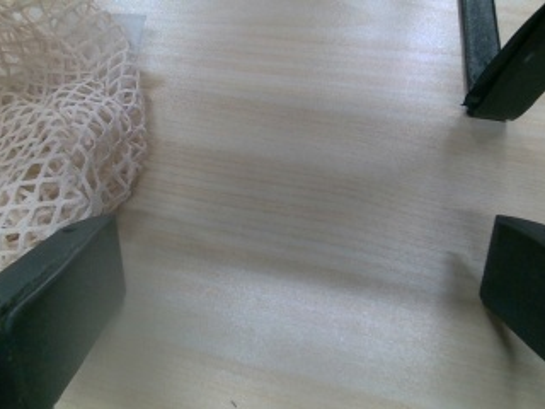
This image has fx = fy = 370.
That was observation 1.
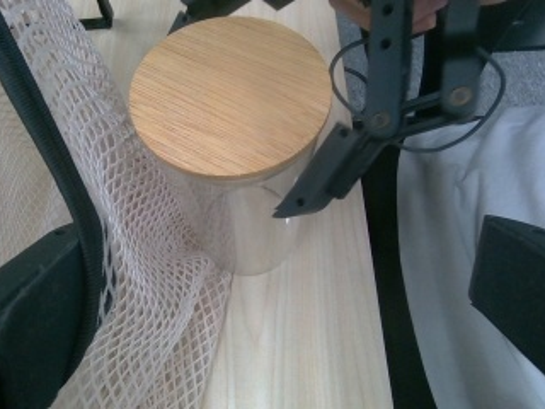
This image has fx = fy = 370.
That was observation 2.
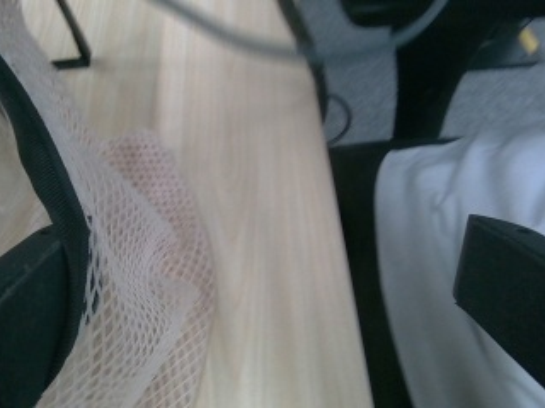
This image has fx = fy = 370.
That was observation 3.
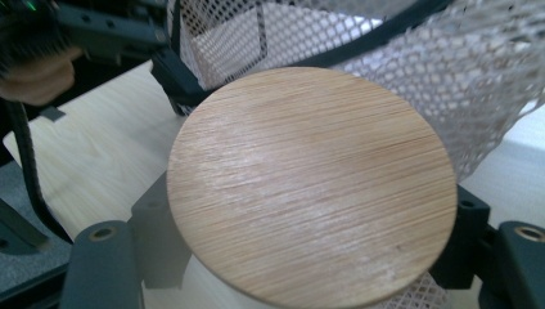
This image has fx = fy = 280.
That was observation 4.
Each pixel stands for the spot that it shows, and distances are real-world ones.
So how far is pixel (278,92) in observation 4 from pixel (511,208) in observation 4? about 10.9 inches
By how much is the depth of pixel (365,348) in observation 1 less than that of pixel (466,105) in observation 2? 0.9 inches
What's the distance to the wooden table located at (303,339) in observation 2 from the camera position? about 8.4 inches
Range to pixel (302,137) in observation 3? about 11.3 inches
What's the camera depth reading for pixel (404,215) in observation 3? about 12.0 inches
